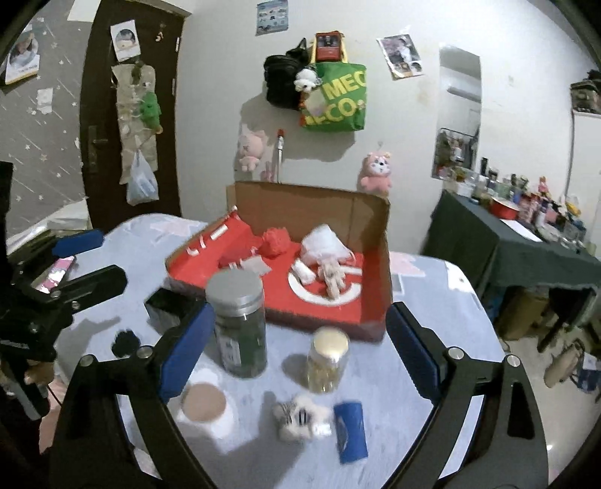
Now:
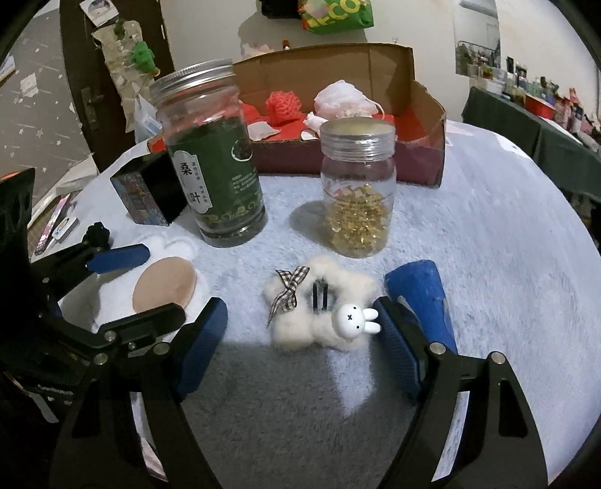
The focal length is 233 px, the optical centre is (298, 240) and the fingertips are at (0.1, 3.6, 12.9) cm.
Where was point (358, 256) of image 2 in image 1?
[321, 394]
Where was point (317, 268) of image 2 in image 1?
[300, 402]
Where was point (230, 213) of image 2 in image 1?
[249, 366]
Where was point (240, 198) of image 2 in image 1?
[258, 360]
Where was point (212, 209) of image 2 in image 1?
[240, 365]
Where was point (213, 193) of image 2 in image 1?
[243, 359]
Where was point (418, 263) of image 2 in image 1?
[351, 404]
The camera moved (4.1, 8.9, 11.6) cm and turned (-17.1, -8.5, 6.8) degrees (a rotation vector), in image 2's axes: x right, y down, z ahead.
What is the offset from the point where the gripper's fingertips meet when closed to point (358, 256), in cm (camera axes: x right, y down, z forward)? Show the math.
Same point in image 1: (321, 394)
Lens distortion: too large to triangulate
Estimated depth ~ 14.3 cm
Right of the camera = (x - centre x) * depth / focal length = (358 - 298) * 14.3 / 233 = 3.7 cm
Down from the camera = (y - centre y) * depth / focal length = (256 - 240) * 14.3 / 233 = 1.0 cm
From the fingertips = (right, down, depth) - fingertips = (3.7, 1.0, 14.3) - (0.1, 3.6, 12.9) = (3.6, -2.6, 1.4) cm
Would the fingertips close on that exact spot? no
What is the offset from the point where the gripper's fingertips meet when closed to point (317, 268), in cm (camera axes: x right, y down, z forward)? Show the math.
Same point in image 1: (300, 402)
Lens distortion: too large to triangulate
Estimated depth ~ 12.7 cm
Right of the camera = (x - centre x) * depth / focal length = (317 - 298) * 12.7 / 233 = 1.0 cm
Down from the camera = (y - centre y) * depth / focal length = (268 - 240) * 12.7 / 233 = 1.5 cm
From the fingertips = (right, down, depth) - fingertips = (1.0, 1.5, 12.7) - (0.1, 3.6, 12.9) = (0.9, -2.1, -0.2) cm
Would the fingertips close on that exact spot? no
